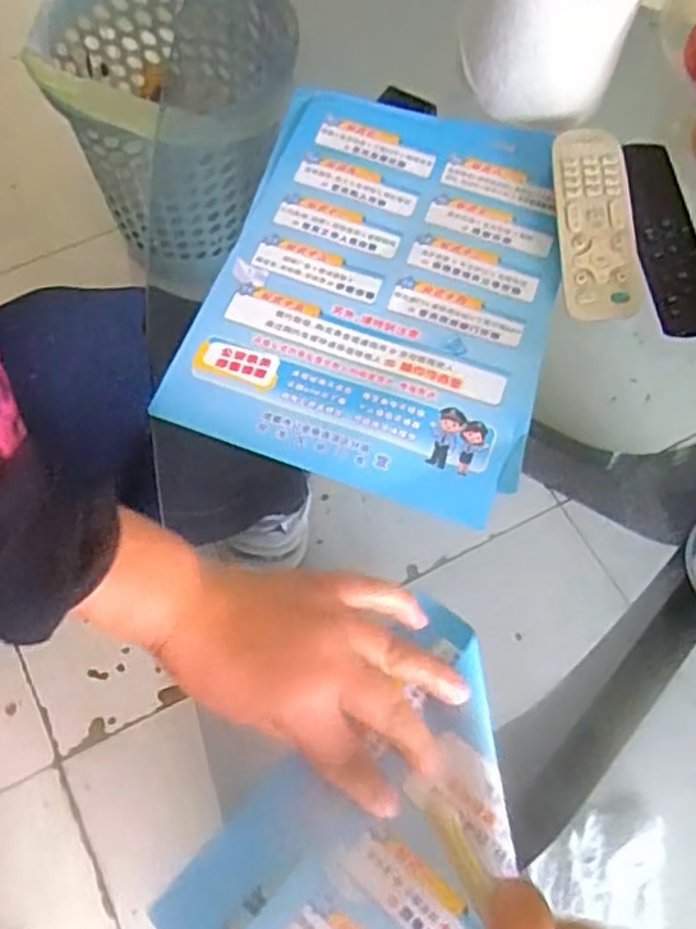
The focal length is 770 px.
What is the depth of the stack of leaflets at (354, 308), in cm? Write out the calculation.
Endpoints: (446, 117), (325, 479)
Physical span ≈ 24.6 cm
Apparent span = √((446 - 325)² + (479 - 117)²) = 382 px
Distance = focal length × physical span / apparent span = 770 × 24.6 / 382 = 49.6 cm
